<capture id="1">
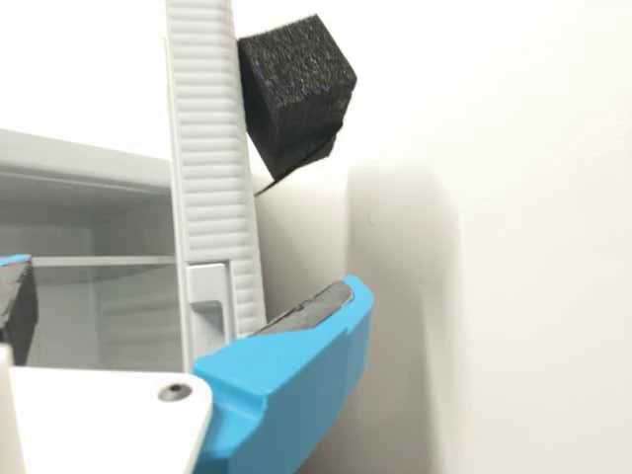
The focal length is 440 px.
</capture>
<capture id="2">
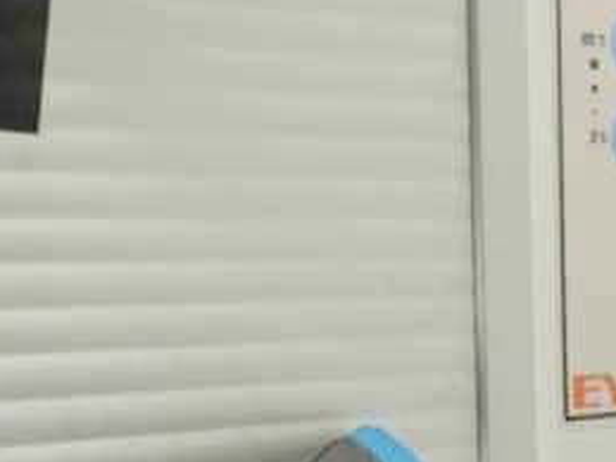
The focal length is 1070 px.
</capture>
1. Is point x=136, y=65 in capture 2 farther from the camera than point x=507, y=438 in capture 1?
Nope.
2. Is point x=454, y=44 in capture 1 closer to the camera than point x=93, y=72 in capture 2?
Nope.
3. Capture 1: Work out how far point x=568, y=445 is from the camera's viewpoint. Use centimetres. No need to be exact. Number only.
15
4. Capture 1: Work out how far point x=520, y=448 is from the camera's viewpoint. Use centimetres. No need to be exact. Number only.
16
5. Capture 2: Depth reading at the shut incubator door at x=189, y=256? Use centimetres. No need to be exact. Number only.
13
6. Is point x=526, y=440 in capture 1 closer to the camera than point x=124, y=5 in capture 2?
Nope.
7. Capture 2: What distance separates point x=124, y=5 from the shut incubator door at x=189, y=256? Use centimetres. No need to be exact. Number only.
3
